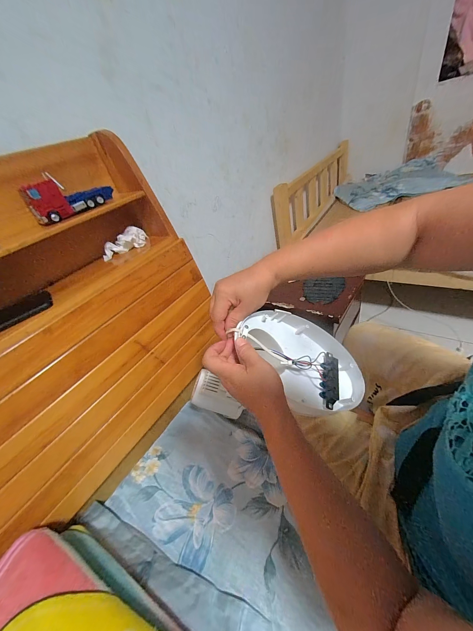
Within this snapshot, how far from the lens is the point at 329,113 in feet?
4.39

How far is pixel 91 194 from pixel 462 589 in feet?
2.40

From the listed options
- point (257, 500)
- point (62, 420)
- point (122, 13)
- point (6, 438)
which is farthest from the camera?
point (122, 13)

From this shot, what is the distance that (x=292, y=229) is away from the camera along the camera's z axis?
129.0cm

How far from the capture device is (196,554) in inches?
17.28

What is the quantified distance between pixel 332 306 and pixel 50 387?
28.00 inches

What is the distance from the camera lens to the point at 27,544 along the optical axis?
369mm

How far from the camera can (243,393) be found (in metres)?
0.28

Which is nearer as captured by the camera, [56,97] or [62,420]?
[62,420]

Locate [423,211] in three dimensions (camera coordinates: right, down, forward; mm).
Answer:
(219, -121, 273)

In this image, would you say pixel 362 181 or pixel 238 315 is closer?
pixel 238 315

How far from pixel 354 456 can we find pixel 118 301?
508 millimetres

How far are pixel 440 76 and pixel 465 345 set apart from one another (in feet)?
4.66

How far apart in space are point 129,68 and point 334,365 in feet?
2.69

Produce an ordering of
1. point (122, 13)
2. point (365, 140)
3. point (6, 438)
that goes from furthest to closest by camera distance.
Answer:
1. point (365, 140)
2. point (122, 13)
3. point (6, 438)

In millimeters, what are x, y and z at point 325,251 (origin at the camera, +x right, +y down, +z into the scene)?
(123, -89, 322)

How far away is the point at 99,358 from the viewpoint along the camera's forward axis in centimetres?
46.8

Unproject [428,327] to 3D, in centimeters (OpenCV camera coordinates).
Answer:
(93.0, 5.8, 112.8)

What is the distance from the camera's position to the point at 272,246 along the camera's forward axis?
1.17 meters

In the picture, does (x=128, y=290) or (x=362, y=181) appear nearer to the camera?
(x=128, y=290)

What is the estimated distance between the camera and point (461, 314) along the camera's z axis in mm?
1086

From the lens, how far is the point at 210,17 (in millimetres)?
730

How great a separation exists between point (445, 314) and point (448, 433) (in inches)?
47.42
